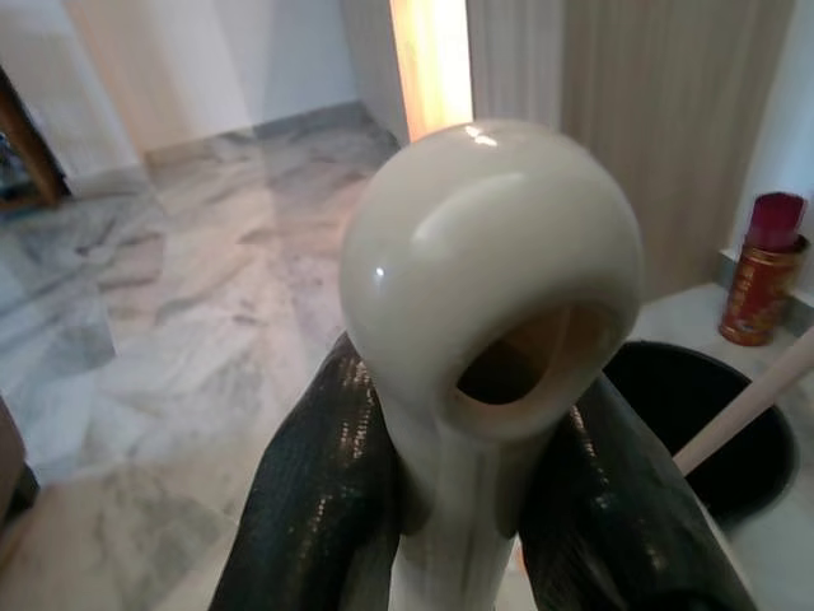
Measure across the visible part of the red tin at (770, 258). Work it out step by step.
Physical span ≈ 32.0 cm
Edges: (745, 345), (789, 194)
Span in pixels = √((789 - 745)² + (345 - 194)²) = 157 px
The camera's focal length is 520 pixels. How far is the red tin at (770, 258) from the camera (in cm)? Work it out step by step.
Depth = focal length × physical span / span in pixels = 520 × 32.0 / 157 = 106.0 cm
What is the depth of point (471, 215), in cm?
5.6
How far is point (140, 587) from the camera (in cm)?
87.5
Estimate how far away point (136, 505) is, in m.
0.999
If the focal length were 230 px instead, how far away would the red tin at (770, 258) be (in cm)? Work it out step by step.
Depth = focal length × physical span / span in pixels = 230 × 32.0 / 157 = 46.9 cm
